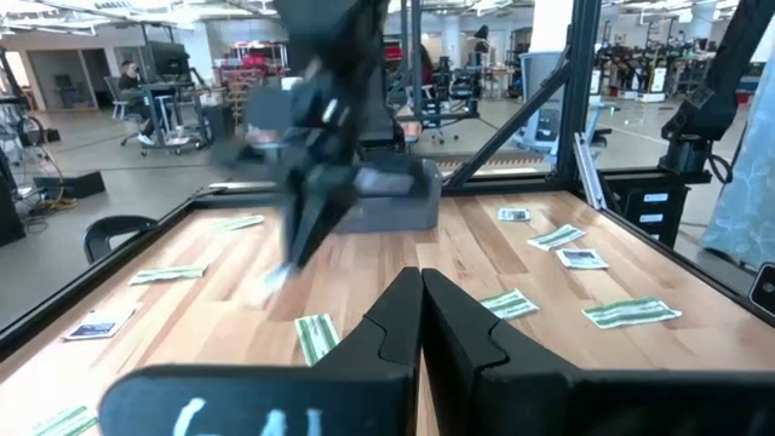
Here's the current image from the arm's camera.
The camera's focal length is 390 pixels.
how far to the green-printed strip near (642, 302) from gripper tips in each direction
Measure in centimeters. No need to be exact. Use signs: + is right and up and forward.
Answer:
+26, -17, +27
